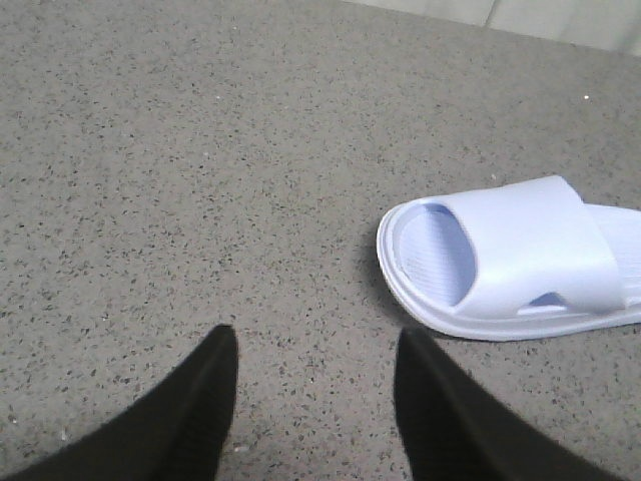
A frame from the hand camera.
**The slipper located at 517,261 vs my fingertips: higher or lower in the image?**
The slipper located at 517,261 is higher in the image.

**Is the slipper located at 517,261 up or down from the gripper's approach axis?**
The gripper should go down.

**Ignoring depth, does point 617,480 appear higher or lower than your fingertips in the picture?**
In the picture, point 617,480 appears lower than the fingertips.

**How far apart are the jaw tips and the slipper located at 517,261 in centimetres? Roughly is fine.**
The slipper located at 517,261 is 18cm away.

